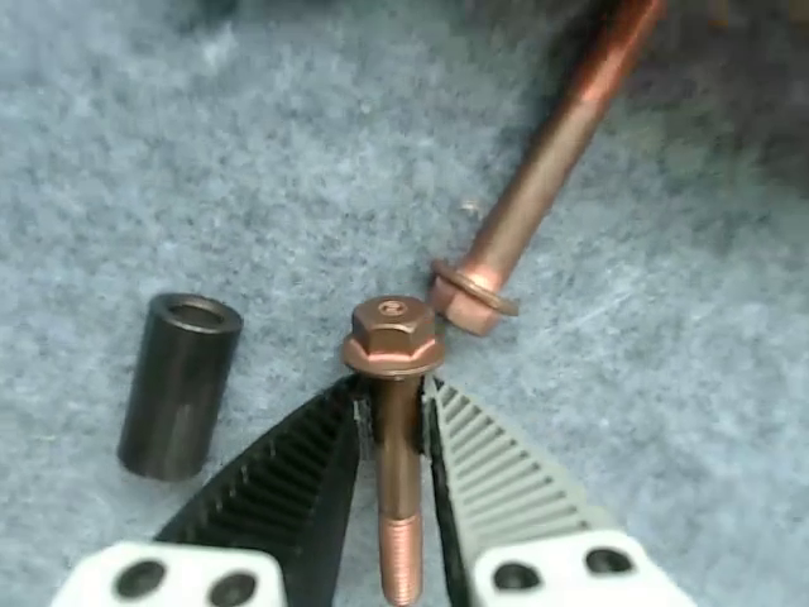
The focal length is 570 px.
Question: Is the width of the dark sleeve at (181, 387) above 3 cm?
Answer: No

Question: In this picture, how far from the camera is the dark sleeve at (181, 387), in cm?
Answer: About 10.9 cm from the camera.

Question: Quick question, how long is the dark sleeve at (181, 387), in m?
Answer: About 0.037 m, I think.

